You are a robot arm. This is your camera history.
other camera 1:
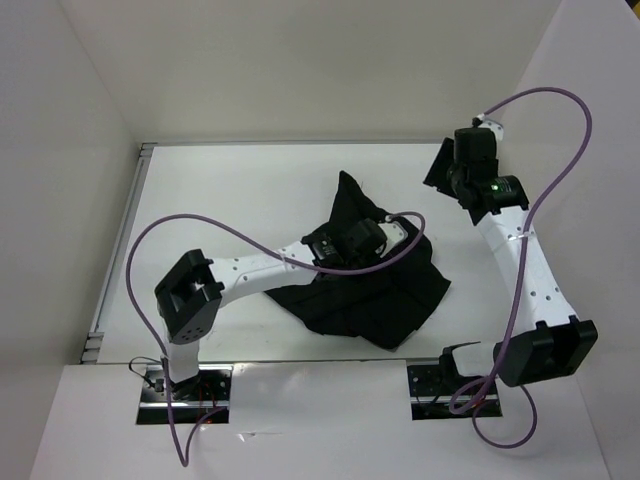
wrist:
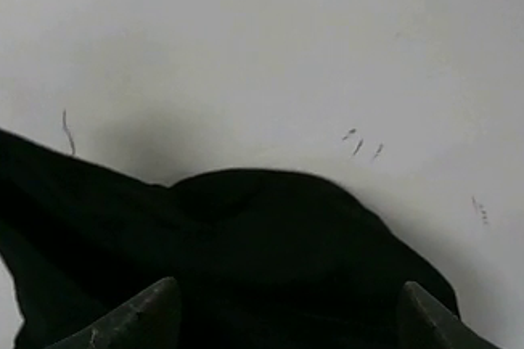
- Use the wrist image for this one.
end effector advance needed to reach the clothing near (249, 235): 6.2 inches
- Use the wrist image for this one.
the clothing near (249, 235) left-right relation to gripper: left
